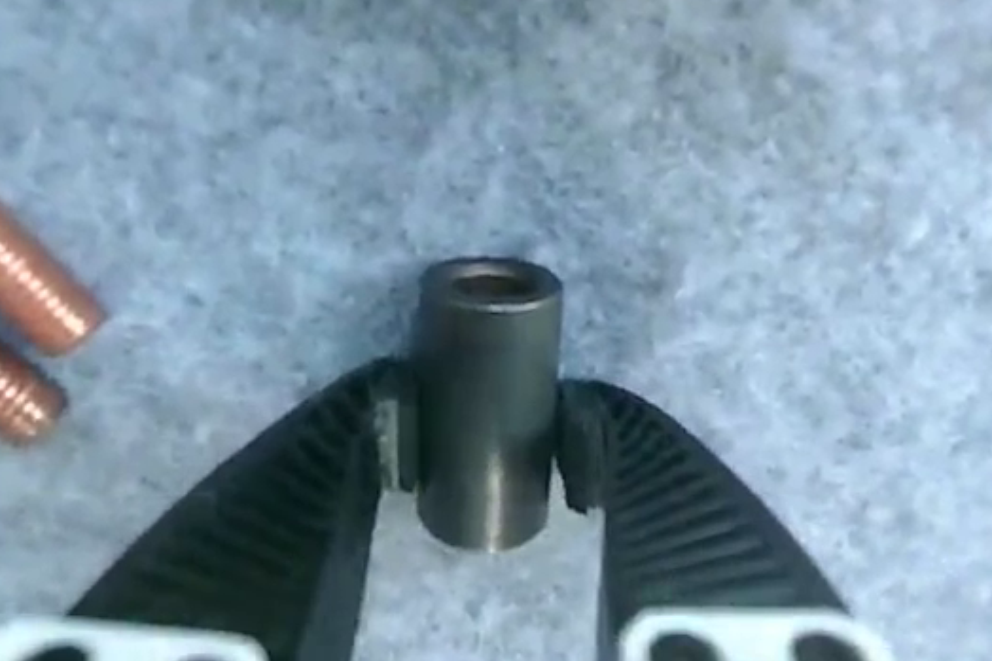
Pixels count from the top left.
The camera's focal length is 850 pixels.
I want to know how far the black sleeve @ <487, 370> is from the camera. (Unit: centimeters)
I'd estimate 10.3 centimeters.
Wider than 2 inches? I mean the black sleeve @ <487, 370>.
No.
